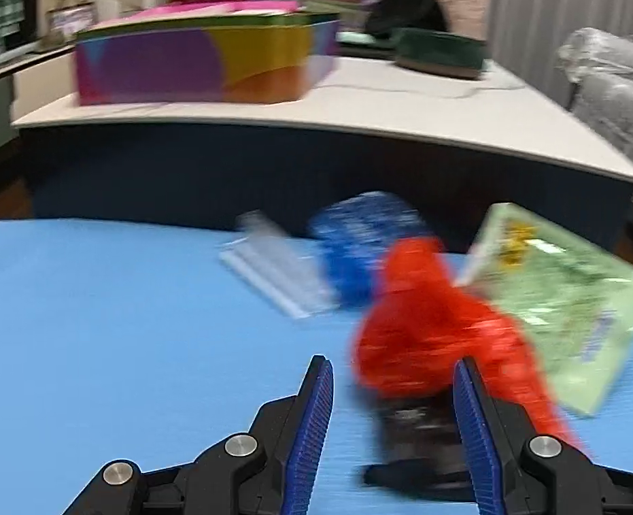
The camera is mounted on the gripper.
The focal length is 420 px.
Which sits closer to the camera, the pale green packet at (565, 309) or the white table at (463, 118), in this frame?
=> The pale green packet is nearer the lens.
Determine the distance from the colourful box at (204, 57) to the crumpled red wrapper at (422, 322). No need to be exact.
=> Straight line: 266 millimeters.
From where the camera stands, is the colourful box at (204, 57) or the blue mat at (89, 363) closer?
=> The blue mat, I think.
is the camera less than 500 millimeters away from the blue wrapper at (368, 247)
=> yes
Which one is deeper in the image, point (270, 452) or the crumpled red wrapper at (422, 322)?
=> The crumpled red wrapper at (422, 322) is further away.
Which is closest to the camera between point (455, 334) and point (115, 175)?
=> Point (455, 334) is closest.
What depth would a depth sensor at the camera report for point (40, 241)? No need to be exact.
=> 335 millimeters or so.
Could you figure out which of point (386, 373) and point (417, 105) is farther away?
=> Point (417, 105) is further away.
